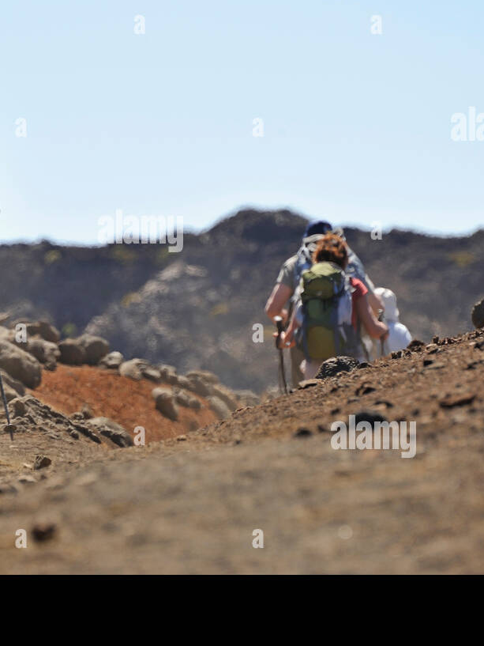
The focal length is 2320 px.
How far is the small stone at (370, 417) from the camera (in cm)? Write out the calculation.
Edge pixels: (354, 417), (386, 418)
Actual size ≈ 13.1 cm
Size in pixels = √((386 − 354)² + (418 − 417)²) = 32 px
Distance from the camera = focal length × actual size / size in pixels = 2320 × 13.1 / 32 = 949.8 cm
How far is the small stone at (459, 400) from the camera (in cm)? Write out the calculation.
Edge pixels: (438, 403), (475, 399)
Actual size ≈ 15.3 cm
Size in pixels = √((475 − 438)² + (403 − 399)²) = 37 px
Distance from the camera = focal length × actual size / size in pixels = 2320 × 15.3 / 37 = 959.4 cm
